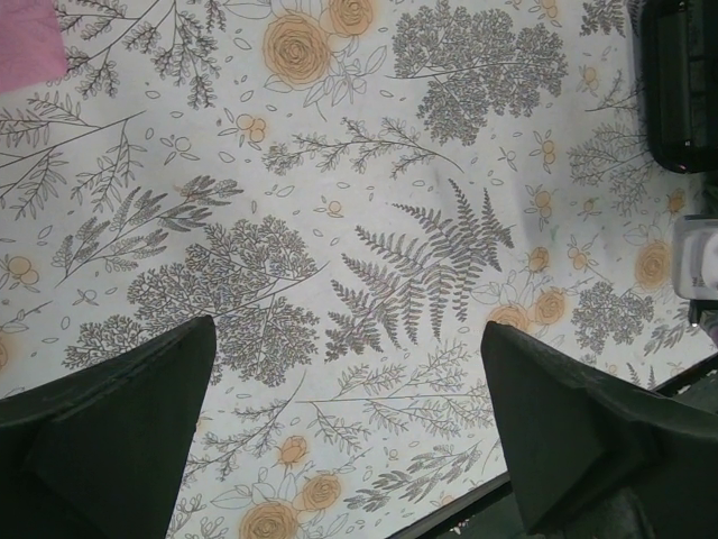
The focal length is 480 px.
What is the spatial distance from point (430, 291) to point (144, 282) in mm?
181

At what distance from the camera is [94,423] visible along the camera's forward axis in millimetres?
82

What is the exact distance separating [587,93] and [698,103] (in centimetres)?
8.5

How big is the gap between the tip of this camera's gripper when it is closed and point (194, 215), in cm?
16.2

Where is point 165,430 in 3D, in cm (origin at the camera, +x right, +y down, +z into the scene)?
(-4.6, 3.8, 11.3)

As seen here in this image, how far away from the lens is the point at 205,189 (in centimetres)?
27.4

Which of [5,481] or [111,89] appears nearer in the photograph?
[5,481]

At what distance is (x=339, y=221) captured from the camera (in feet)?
0.993

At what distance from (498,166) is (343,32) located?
0.444 ft

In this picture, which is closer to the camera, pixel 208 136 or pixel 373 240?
pixel 208 136

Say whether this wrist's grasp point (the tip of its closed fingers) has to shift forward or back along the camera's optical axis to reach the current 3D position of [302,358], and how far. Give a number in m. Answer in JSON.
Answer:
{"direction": "forward", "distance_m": 0.160}

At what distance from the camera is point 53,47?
0.239 meters

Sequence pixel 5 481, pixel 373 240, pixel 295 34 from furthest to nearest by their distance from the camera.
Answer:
pixel 373 240, pixel 295 34, pixel 5 481

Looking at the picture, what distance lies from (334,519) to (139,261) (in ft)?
0.722

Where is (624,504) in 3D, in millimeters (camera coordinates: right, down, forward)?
(41, 36, 73)

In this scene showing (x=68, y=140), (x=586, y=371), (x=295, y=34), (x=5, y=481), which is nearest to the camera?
(x=5, y=481)

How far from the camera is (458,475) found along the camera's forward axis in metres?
0.365

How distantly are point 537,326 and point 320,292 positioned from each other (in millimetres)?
174

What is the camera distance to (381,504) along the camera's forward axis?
34.7 cm

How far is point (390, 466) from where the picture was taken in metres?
0.344

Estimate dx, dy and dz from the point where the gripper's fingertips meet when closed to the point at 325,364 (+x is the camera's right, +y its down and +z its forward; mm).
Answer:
(-18, 42, 166)

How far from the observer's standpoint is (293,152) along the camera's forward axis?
28.7 cm

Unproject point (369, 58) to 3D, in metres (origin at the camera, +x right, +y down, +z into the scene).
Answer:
(0.006, -0.127, 0.293)

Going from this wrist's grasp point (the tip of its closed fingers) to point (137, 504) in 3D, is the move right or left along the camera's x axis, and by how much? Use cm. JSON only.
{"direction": "left", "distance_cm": 4.2}

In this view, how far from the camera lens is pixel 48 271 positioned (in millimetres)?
254

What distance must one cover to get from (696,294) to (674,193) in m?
0.172
